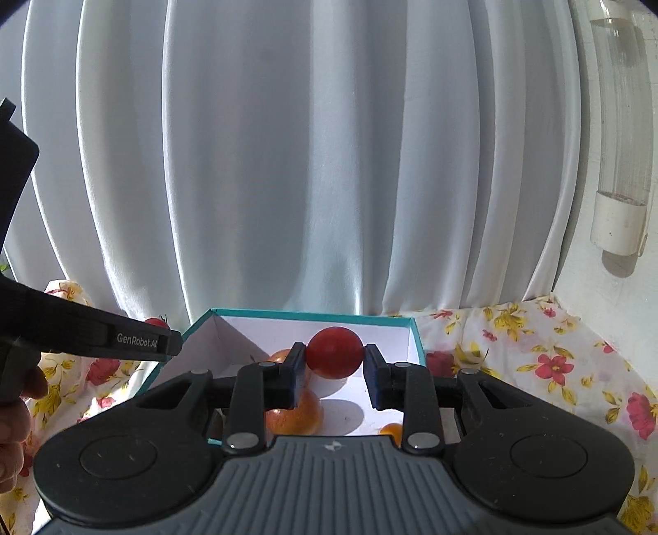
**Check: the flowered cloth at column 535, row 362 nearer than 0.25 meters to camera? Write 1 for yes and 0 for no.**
0

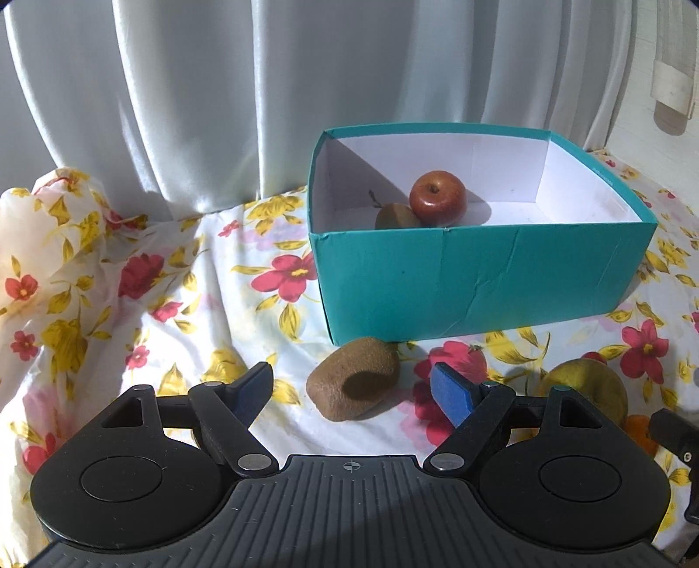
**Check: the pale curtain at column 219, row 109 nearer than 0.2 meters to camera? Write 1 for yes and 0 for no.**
0

